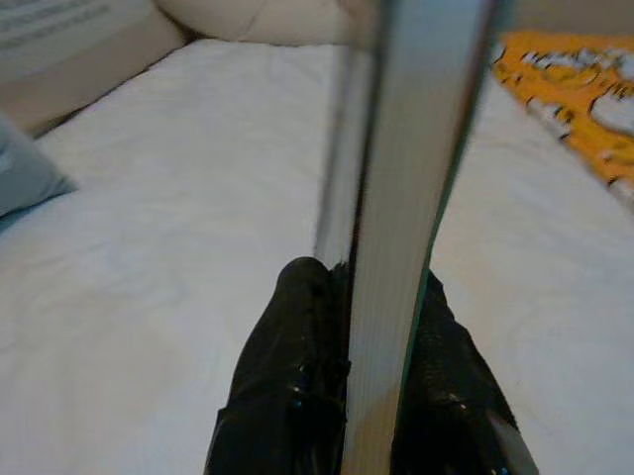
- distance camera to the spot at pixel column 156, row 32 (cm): 85.7
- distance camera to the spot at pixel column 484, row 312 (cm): 32.1
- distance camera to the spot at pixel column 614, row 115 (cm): 60.4
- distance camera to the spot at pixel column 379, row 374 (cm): 6.3
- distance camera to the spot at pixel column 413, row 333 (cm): 6.3
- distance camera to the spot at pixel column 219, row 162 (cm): 50.8
